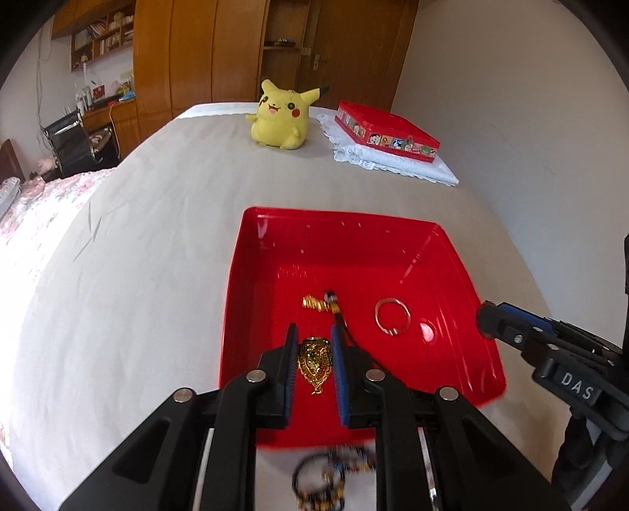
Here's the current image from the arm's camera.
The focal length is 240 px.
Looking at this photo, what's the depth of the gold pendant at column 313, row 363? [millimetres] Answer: About 120mm.
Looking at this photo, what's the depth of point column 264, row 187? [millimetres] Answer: About 392mm.
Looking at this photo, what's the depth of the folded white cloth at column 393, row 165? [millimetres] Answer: About 509mm.
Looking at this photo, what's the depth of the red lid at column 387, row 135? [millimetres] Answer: About 506mm.
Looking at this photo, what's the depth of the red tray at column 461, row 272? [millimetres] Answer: About 247mm.
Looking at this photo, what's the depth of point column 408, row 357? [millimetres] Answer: About 239mm.
